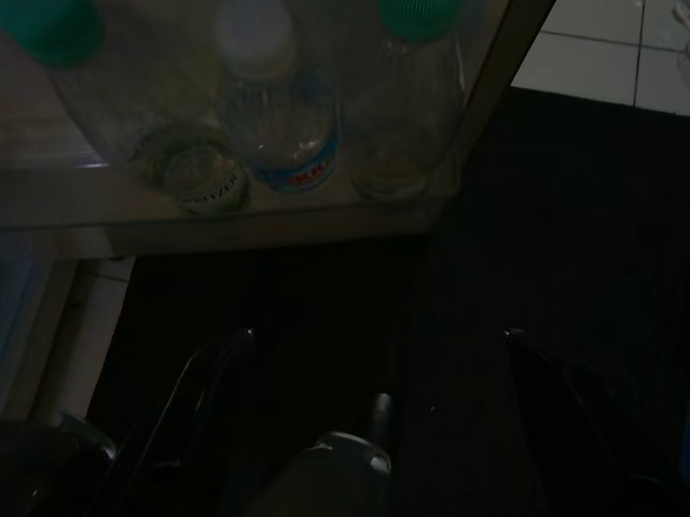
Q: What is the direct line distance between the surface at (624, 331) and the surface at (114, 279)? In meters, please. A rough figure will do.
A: approx 0.80 meters
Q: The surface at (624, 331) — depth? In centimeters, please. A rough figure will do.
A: Around 65 centimeters.
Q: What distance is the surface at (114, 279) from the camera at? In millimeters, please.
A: Close to 703 millimeters.
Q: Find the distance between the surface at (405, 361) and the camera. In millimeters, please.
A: The depth is 646 millimeters.
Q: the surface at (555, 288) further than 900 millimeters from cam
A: No.
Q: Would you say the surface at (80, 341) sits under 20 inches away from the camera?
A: No.
